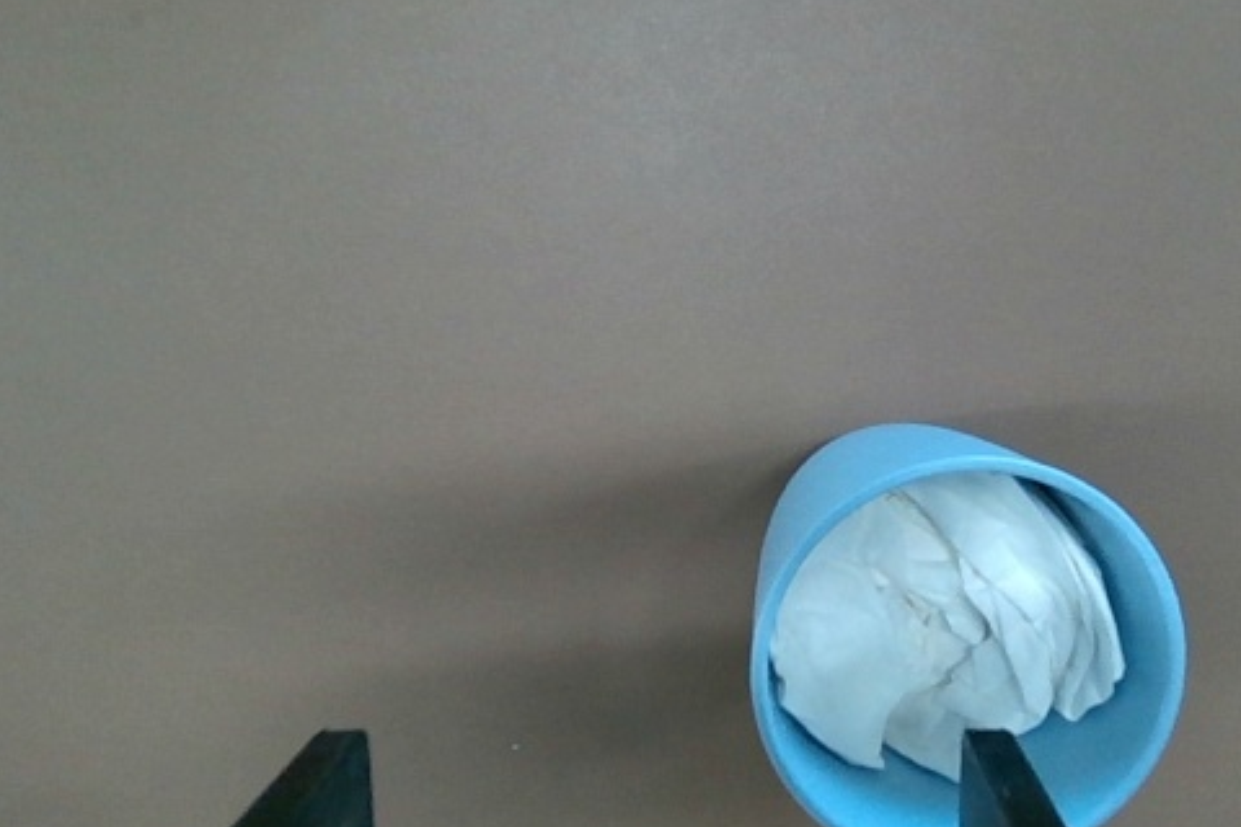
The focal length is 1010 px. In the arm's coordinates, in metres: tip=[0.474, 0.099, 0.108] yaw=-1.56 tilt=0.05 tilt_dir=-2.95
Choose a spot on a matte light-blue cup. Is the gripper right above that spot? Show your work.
Matte light-blue cup: at (898, 812)
Where the gripper would land: (691, 538)
Offset right in the image ≈ 0.043 m
Offset up in the image ≈ -0.028 m
Image right, in the arm's axes = (cos(yaw), sin(yaw)) = (cos(-1.56), sin(-1.56)) = (0.011, -1.000)
Image up, in the arm's axes = (-sin(yaw), cos(yaw)) = (1.000, 0.011)
Move = offset right × image right + offset up × image up = 0.043 × (0.011, -1.000) + (-0.028) × (1.000, 0.011) = (-0.028, -0.043) m
Goal = tip + move = (0.474, 0.099) + (-0.028, -0.043) = (0.446, 0.056) m
Distance to move = √((-0.028)² + (-0.043)²) = 0.051 m
Lined up (within 0.02 m)? 0.051 ≥ 0.02, so no
